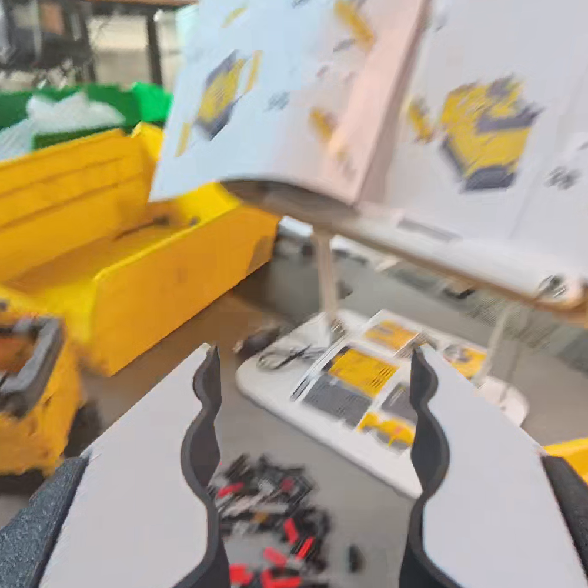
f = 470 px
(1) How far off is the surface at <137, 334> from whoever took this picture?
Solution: 0.419 metres.
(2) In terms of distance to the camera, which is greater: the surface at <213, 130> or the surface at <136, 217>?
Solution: The surface at <136, 217>.
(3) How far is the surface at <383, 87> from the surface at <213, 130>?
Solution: 0.102 metres.
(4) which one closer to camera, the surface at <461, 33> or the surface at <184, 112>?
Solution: The surface at <461, 33>.
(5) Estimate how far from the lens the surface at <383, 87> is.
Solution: 0.287 metres.
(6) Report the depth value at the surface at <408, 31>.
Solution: 0.289 metres.
